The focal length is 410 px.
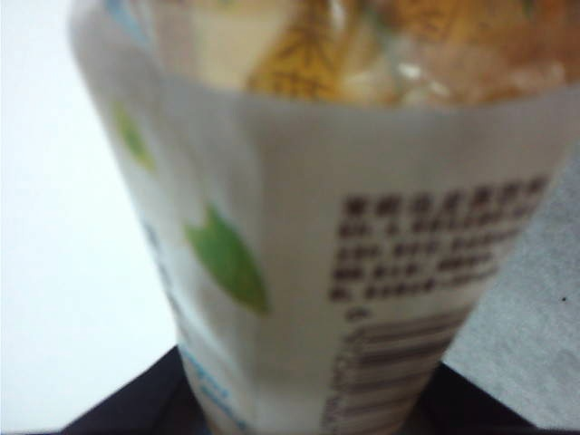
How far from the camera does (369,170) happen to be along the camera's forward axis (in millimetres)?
115

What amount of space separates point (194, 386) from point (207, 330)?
0.178 ft

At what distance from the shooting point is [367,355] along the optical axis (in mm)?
107

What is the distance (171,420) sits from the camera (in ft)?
0.250

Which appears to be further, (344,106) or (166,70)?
(166,70)

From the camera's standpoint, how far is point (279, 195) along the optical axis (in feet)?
0.384

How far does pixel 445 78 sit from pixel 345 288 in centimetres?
11.0

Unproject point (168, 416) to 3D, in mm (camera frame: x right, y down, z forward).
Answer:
(-23, 36, 74)

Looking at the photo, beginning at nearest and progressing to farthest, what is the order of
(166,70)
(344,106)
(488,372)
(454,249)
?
(344,106)
(454,249)
(166,70)
(488,372)

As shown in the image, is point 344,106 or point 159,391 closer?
point 159,391

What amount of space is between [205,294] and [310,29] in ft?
0.362

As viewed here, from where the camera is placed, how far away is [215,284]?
0.129m

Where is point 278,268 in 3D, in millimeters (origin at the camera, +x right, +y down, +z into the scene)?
(-7, 20, 161)

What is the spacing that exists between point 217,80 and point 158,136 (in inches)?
1.26

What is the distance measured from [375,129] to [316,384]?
76 millimetres

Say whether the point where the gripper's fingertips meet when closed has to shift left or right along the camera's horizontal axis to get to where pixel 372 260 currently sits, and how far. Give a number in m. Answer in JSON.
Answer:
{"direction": "right", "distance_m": 0.021}

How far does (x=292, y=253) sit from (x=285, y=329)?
34mm

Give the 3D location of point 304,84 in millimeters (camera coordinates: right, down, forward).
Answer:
(3, -50, 156)

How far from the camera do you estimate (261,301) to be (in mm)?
110

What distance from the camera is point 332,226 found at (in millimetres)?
87

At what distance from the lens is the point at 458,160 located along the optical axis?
0.426 ft

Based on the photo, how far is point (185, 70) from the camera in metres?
0.163

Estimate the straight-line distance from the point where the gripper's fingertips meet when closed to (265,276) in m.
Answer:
0.032

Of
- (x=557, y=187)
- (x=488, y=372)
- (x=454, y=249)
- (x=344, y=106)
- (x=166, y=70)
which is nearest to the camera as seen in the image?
(x=344, y=106)

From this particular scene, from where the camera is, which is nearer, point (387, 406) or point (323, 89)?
point (387, 406)

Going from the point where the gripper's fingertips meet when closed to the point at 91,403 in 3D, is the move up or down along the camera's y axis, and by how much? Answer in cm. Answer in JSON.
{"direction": "down", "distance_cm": 22.3}

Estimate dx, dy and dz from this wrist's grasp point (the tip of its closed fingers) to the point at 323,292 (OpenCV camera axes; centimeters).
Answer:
(0.9, -0.1, 3.4)
